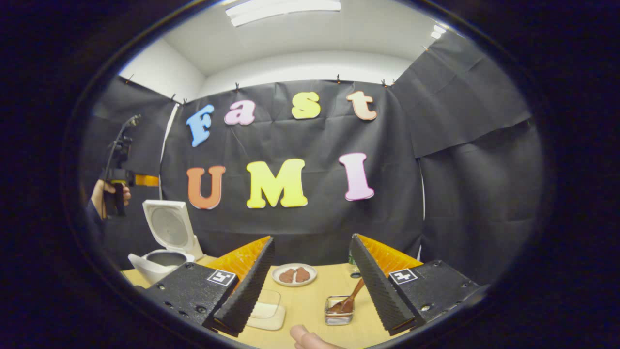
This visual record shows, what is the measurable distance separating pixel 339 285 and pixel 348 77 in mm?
1553

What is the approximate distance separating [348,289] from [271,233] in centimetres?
54.4

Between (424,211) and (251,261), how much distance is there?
1074mm

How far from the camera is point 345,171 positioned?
0.890 meters

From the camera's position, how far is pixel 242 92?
96.6 cm

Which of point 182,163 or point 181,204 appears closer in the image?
point 181,204

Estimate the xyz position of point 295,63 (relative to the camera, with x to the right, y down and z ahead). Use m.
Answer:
(-0.142, -1.226, 1.096)

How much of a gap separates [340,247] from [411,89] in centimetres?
127.6

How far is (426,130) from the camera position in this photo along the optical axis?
723mm

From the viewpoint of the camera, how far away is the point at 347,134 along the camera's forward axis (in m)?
0.926

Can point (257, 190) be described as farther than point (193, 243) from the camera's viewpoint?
Yes

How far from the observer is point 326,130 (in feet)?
3.104

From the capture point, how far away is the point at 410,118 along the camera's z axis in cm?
85.7

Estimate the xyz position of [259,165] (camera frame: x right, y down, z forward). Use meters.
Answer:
(-0.305, -0.080, 0.901)

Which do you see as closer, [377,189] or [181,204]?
[181,204]

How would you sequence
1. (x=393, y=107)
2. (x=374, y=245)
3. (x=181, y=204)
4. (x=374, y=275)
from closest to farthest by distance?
(x=374, y=275)
(x=374, y=245)
(x=181, y=204)
(x=393, y=107)

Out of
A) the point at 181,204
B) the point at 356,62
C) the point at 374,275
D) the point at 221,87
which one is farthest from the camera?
the point at 221,87

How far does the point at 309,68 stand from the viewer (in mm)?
1087

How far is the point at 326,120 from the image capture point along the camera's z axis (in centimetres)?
95.6

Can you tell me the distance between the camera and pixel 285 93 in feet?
3.194

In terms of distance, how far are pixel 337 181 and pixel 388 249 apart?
0.782 m

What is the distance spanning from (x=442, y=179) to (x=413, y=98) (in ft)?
2.106

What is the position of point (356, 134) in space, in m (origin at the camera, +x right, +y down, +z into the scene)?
(0.294, -0.306, 0.932)
